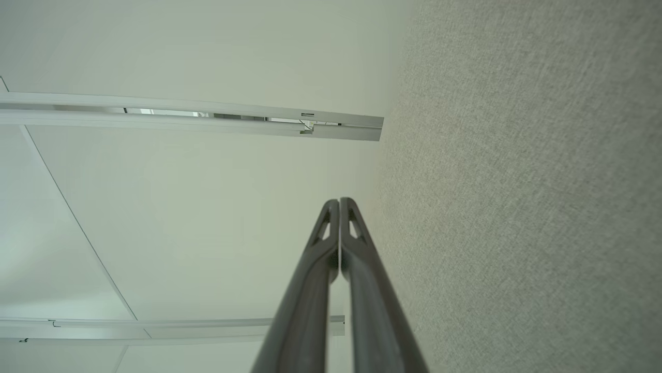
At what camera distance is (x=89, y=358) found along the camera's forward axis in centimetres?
111.8

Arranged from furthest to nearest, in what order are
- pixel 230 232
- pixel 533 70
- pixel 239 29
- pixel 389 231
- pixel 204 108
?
1. pixel 230 232
2. pixel 204 108
3. pixel 239 29
4. pixel 389 231
5. pixel 533 70

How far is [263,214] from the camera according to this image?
893 mm

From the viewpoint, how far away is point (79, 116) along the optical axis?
64.2 cm

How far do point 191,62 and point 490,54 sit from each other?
669 mm

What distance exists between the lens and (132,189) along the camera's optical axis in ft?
2.595

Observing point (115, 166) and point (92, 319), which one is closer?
point (115, 166)

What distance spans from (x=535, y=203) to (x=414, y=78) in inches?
8.28

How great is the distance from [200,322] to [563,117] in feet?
4.886

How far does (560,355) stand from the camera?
0.129 m

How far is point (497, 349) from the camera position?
0.548 feet

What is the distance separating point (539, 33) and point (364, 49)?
0.555 metres

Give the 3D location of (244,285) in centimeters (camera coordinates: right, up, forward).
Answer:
(-36.7, -43.1, 109.4)

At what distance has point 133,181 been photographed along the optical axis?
30.52 inches

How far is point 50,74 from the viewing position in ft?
1.969

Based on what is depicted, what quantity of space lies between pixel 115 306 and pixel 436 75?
147.8 centimetres

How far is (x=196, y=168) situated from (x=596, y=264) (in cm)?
85.1

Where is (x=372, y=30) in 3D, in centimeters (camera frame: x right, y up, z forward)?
(10.2, 37.3, 61.4)

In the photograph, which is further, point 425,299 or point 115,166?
point 115,166

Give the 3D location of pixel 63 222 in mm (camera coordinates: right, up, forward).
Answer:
(-890, -125, 813)

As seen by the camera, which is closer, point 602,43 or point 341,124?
point 602,43

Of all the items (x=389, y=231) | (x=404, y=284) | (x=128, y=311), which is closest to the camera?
(x=404, y=284)

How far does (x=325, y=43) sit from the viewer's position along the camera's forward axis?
622mm
